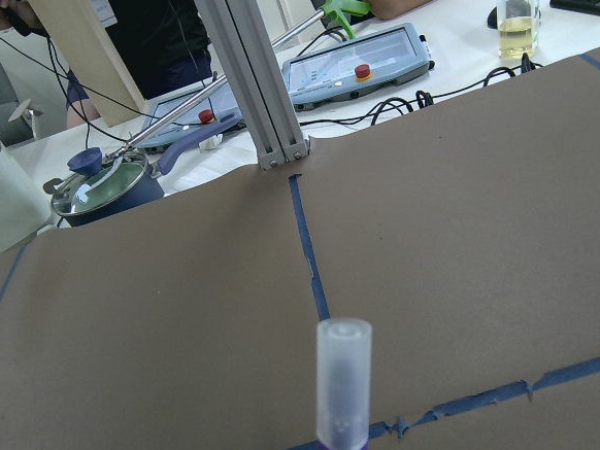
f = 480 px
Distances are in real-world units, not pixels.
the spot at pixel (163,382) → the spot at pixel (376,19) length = 41.4 inches
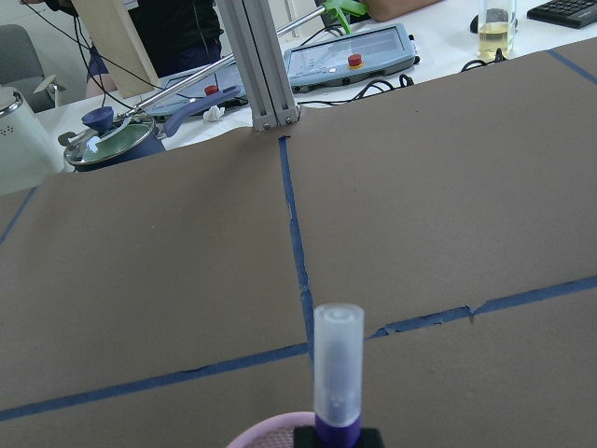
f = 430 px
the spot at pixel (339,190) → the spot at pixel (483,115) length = 8.4 inches
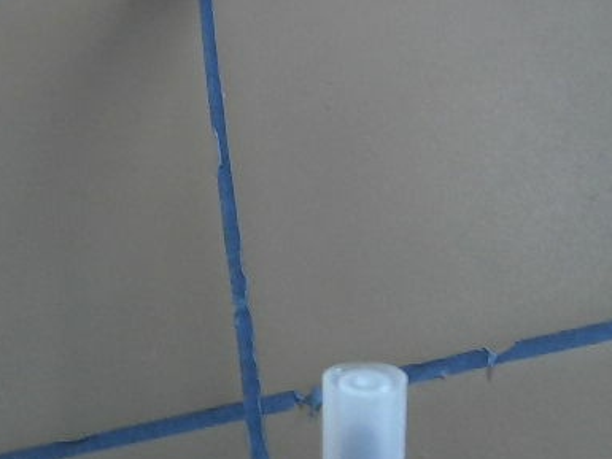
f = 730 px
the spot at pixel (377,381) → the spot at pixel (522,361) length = 10.5 inches
